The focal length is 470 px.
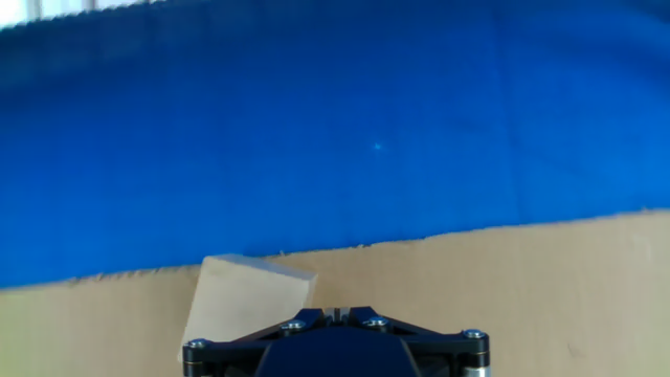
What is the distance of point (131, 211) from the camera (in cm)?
32.4

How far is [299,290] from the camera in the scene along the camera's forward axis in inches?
10.28

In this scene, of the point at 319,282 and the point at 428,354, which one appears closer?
the point at 428,354

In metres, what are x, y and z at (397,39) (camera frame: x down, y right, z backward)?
(-0.107, 0.040, -0.325)

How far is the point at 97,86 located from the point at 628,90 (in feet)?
1.188

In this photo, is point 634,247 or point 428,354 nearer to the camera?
point 428,354

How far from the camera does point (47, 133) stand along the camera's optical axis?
1.076 ft

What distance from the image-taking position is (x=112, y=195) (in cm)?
32.5

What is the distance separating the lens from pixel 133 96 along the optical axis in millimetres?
328

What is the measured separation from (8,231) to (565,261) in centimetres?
37.7

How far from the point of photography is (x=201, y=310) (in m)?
0.262

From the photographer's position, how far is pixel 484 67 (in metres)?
0.323

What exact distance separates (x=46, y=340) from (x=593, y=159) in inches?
15.20

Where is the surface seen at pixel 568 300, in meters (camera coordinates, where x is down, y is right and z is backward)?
(0.068, 0.150, -0.311)

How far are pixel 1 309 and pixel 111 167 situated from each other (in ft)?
0.400

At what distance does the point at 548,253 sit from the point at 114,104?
0.310 meters

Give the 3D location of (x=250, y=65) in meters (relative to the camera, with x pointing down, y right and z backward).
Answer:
(-0.090, -0.061, -0.327)

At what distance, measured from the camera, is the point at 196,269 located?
1.044 ft

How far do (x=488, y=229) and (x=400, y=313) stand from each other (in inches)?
3.18

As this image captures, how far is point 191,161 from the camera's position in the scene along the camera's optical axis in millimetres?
325
